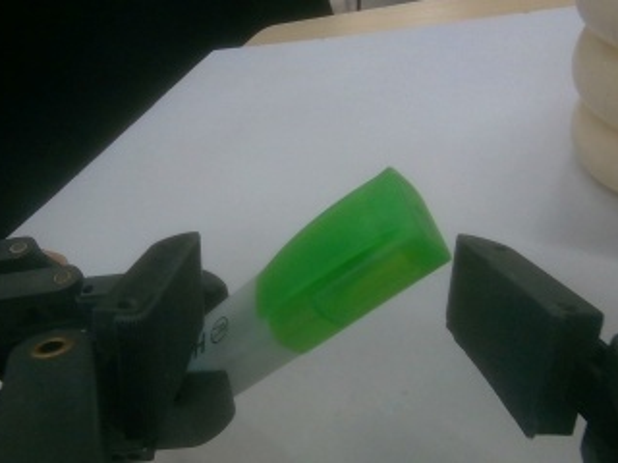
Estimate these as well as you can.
(1) What's the distance from my viewpoint to the green cap at (354, 261), in cm?
Solution: 9.1 cm
(2) Quick one: depth of the point at (503, 188), in cm?
Solution: 21.9 cm
(3) depth check: the point at (524, 60) vs the point at (178, 384), which is farther
Solution: The point at (524, 60)
(4) Which of the point at (520, 85) or the point at (591, 95) is the shorter distance from the camera?
Solution: The point at (591, 95)
(5) Report the depth value at the point at (373, 41). [cm]
Solution: 38.3 cm
(6) Tell me the distance from the viewpoint to the point at (491, 99). [cm]
Solution: 26.8 cm
(7) Distance from the point at (373, 41) to the point at (178, 384), in cm?
Solution: 37.7 cm
(8) What's the as-the-crow-flies distance from the green cap at (354, 261) to the point at (520, 85), in cm?
Solution: 23.3 cm
